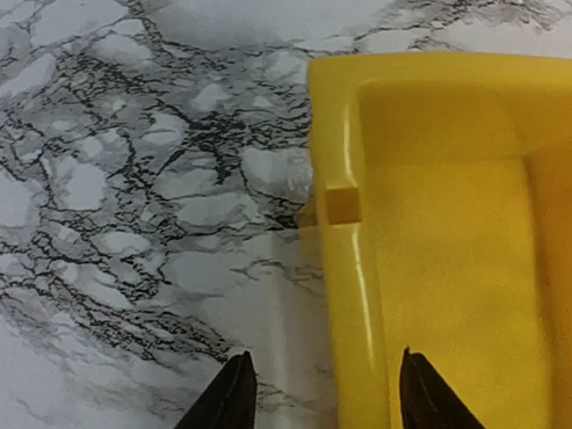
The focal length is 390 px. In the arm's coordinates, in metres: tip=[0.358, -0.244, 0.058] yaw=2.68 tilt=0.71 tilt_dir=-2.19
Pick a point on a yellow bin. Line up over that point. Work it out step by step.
Yellow bin: pixel (500, 196)
Going straight down, the gripper lands at: (327, 373)
Error right in the image ≈ 0.083 m
Error up in the image ≈ 0.057 m
Image right, in the arm's axes = (cos(yaw), sin(yaw)) = (cos(2.68), sin(2.68)) = (-0.895, 0.445)
Image up, in the arm's axes = (-sin(yaw), cos(yaw)) = (-0.445, -0.895)
Move = error right × image right + error up × image up = 0.083 × (-0.895, 0.445) + 0.057 × (-0.445, -0.895) = (-0.100, -0.014) m
Target = tip + move = (0.358, -0.244) + (-0.100, -0.014) = (0.258, -0.258) m
Length of the move = √((-0.100)² + (-0.014)²) = 0.101 m
Lined up before moving (within 0.02 m)? 0.101 ≥ 0.02, so no
